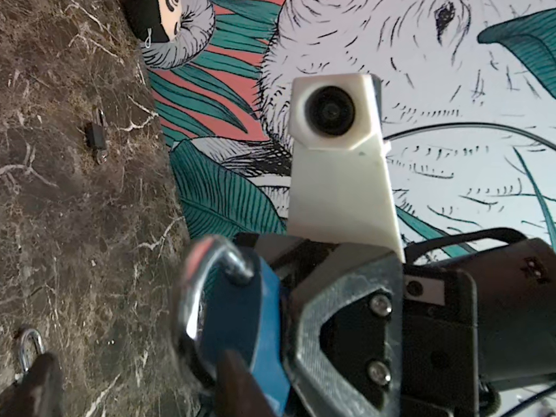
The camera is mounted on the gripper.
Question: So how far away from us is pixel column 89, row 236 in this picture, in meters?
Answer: 0.458 meters

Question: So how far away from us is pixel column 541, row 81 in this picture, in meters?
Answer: 0.759 meters

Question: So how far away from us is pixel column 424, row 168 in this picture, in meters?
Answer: 0.793 meters

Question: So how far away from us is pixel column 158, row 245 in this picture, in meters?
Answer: 0.635 meters

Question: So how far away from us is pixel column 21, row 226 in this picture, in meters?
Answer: 0.351 meters

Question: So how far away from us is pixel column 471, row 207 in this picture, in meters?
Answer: 0.793 meters

